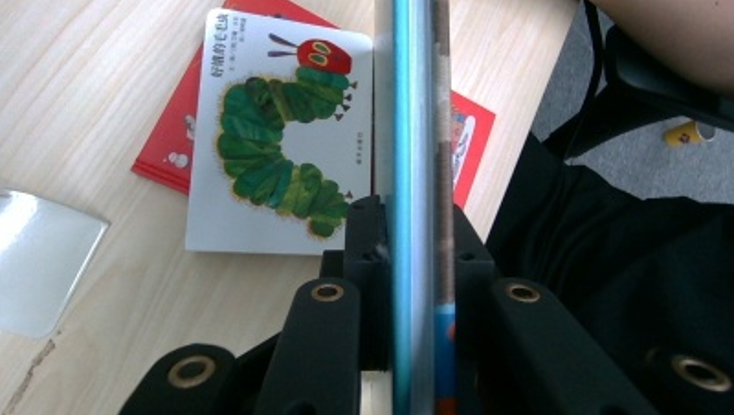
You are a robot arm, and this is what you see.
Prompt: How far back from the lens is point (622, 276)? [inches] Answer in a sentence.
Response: The z-distance from the camera to point (622, 276) is 15.4 in.

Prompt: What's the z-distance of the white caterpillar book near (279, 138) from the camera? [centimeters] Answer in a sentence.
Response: From the viewpoint of this photo, the white caterpillar book near (279, 138) is 29.3 cm away.

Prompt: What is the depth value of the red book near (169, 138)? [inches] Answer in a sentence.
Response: The camera is separated from the red book near (169, 138) by 11.1 in.

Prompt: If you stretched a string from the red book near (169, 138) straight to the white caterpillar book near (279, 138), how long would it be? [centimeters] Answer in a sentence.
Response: In the real scene, the red book near (169, 138) and the white caterpillar book near (279, 138) are separated by 7.8 cm, point to point.

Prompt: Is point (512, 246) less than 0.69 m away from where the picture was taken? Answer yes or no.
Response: Yes

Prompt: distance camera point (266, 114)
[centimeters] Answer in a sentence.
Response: The distance between the lens and point (266, 114) is 29.3 cm.

